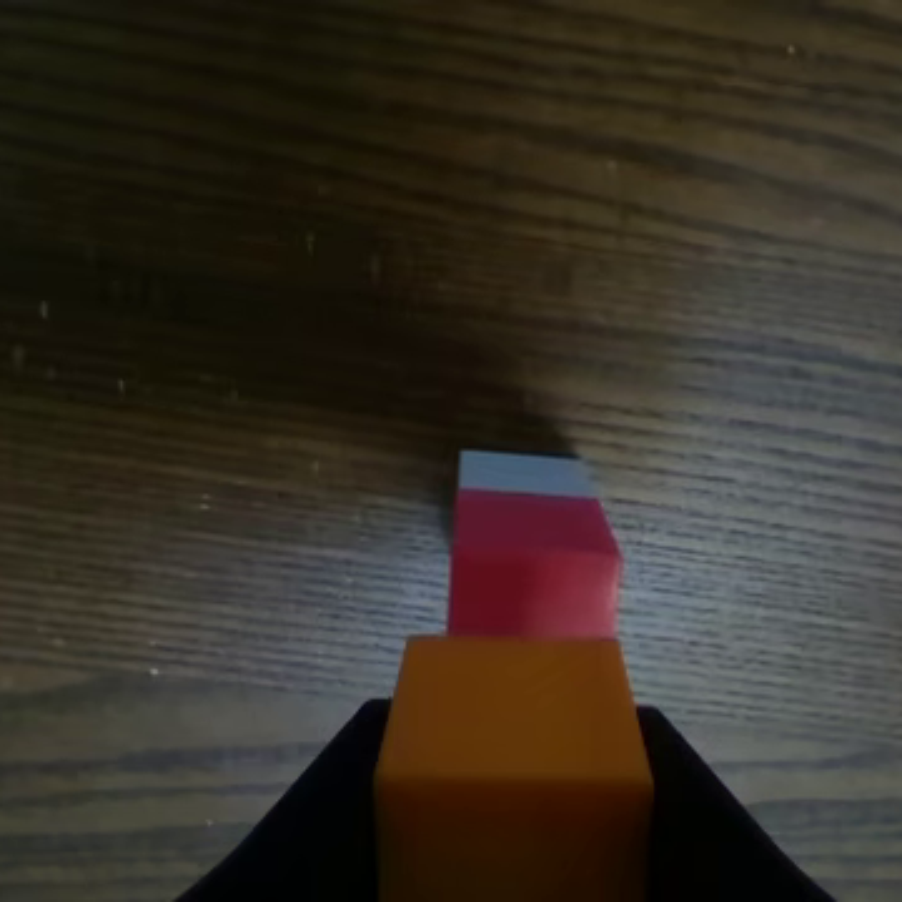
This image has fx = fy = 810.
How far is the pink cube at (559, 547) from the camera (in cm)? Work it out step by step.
Real size ≈ 2.5 cm
Opposite edges: (451, 542), (619, 550)
Size in the image = √((619 - 451)² + (550 - 542)²) = 168 px
Distance from the camera = focal length · real size / size in the image = 810 · 2.5 / 168 = 12.1 cm
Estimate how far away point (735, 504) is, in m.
0.175
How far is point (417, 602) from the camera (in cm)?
17.9
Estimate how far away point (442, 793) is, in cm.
7.6
